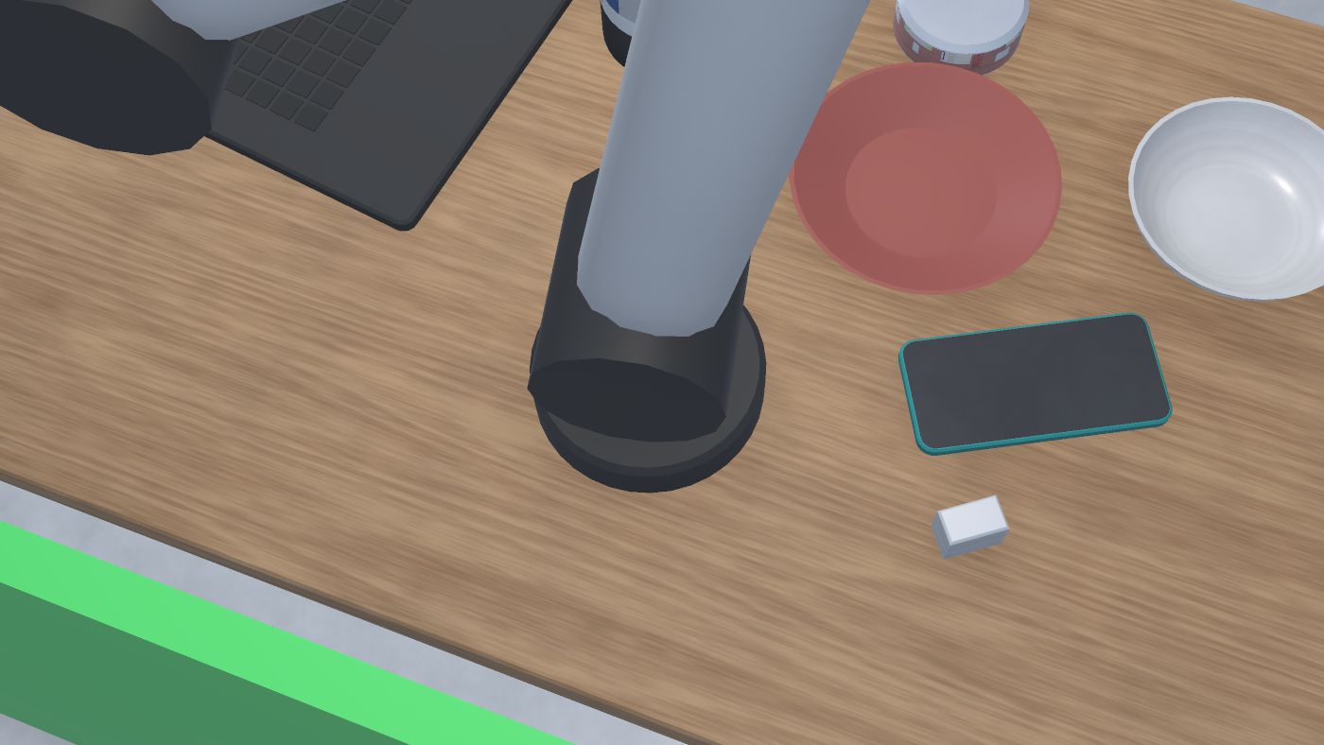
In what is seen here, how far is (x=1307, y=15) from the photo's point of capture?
1.984m

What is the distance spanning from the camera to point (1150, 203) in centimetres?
95.9

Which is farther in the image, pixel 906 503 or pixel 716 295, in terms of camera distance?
pixel 906 503

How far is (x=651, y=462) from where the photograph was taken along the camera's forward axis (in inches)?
34.24

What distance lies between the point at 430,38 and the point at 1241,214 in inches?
20.96

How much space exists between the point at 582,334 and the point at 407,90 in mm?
312

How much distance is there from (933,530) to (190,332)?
18.30 inches

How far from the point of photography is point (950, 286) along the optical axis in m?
0.926

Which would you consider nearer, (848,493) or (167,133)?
(167,133)

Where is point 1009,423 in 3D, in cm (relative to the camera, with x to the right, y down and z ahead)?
(20.4, 3.0, 90.4)

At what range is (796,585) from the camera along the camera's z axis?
2.870ft

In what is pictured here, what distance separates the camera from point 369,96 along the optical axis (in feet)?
3.292

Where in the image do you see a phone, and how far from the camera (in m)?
(1034, 384), 0.914 m

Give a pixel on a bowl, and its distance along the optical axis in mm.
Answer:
(1233, 198), 968 mm

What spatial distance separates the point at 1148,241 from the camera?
0.922m

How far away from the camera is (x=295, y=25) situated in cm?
102.7

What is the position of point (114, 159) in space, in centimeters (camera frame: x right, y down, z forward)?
(-35.5, -13.8, 100.2)

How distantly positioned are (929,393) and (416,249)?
12.99 inches
